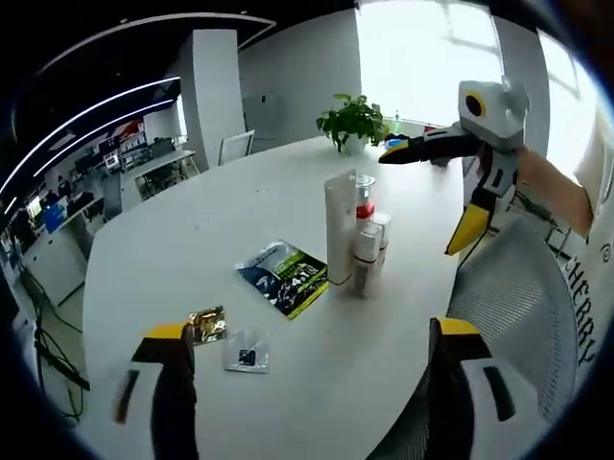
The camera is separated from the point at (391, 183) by 0.67 m.
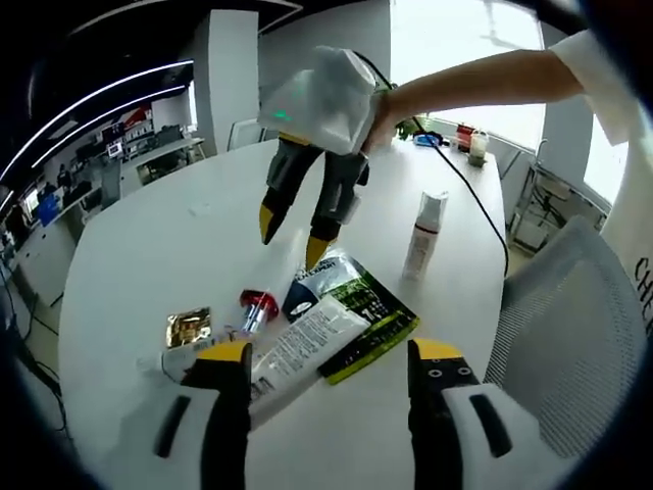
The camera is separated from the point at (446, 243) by 0.33 m.
